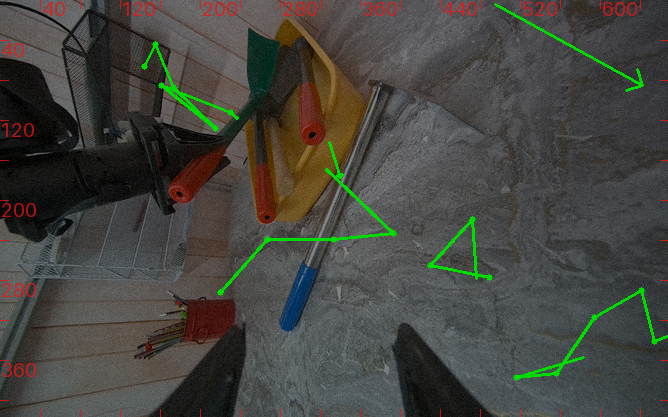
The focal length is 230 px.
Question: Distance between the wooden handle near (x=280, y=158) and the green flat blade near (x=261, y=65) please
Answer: 227 mm.

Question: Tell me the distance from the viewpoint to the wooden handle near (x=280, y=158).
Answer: 335 mm.

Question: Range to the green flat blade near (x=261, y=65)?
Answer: 448 mm.

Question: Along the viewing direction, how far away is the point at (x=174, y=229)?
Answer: 713 mm.

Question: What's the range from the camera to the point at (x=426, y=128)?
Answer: 244 mm.

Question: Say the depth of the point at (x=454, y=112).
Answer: 221 mm.

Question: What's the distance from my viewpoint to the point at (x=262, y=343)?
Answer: 472 mm.

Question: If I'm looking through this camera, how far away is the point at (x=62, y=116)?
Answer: 215 mm.

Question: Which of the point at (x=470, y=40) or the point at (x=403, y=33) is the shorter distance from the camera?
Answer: The point at (x=470, y=40).

